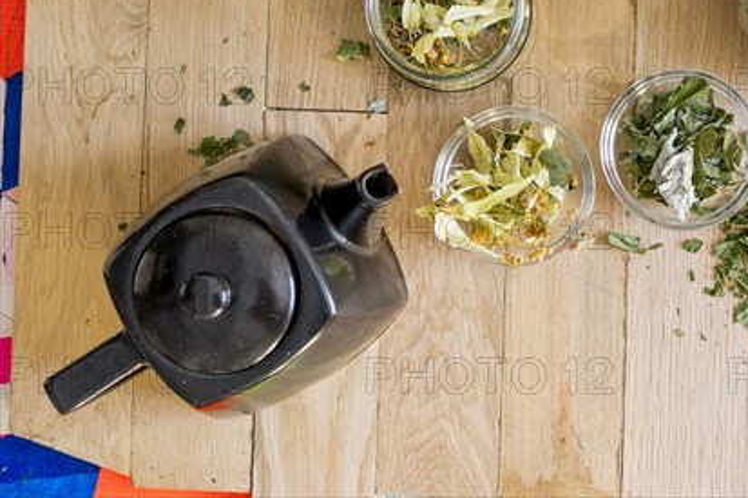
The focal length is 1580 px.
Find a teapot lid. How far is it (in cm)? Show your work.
Pixel: (214, 292)
Endpoints: (147, 339), (283, 245)
Span in pixels = sqrt((283 - 147)**2 + (339 - 245)**2) = 165 px
True span ~ 8.3 cm
Depth = focal length * true span / span in pixels = 1580 * 8.3 / 165 = 79.5 cm
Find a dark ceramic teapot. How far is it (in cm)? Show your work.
Pixel: (249, 281)
Endpoints: (49, 397), (397, 191)
Span in pixels = sqrt((397 - 49)**2 + (397 - 191)**2) = 404 px
True span ~ 20.4 cm
Depth = focal length * true span / span in pixels = 1580 * 20.4 / 404 = 79.8 cm
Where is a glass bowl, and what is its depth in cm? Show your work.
Pixel: (560, 143)
Endpoints: (464, 124), (576, 234)
Span in pixels = sqrt((576 - 464)**2 + (234 - 124)**2) = 157 px
True span ~ 9.3 cm
Depth = focal length * true span / span in pixels = 1580 * 9.3 / 157 = 93.6 cm
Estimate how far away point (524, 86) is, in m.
0.937
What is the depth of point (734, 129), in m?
0.933
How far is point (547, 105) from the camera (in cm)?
93.9
